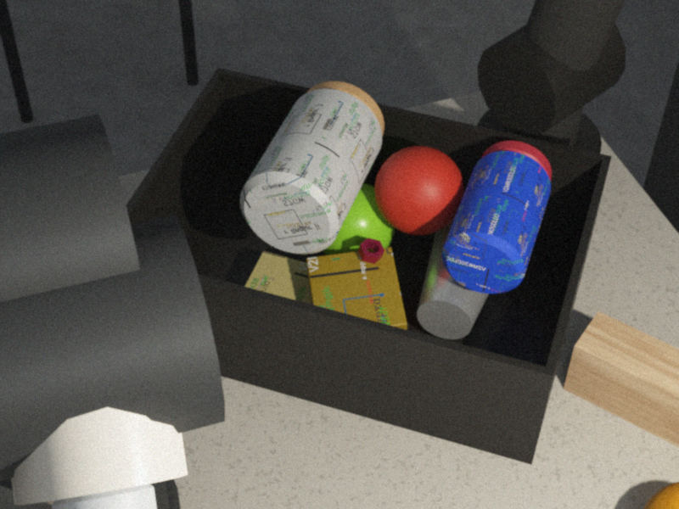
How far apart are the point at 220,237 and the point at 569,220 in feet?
1.097

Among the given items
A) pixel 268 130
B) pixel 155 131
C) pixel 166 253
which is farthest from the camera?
pixel 155 131

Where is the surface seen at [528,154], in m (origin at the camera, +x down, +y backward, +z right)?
(-0.087, -1.021, 0.165)

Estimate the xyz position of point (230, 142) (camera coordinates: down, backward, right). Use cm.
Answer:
(-11.3, -117.7, -11.0)

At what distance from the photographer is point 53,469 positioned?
529mm

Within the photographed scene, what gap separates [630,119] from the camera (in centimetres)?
260.9

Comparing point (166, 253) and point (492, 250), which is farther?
point (492, 250)

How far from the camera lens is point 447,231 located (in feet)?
3.455

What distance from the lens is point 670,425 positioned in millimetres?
961

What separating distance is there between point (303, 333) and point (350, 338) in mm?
40

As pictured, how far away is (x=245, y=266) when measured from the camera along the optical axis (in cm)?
110.2

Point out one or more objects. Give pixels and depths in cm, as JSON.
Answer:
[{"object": "jar", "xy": [498, 218], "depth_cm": 95.7}, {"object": "nut", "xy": [373, 246], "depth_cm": 103.2}]

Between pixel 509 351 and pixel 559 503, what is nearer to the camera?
pixel 559 503

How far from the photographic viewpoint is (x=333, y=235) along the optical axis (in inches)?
38.35

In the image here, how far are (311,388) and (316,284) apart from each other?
9.3 centimetres

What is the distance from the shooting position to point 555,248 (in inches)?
44.23

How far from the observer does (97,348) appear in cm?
52.4

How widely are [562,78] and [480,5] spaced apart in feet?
6.209
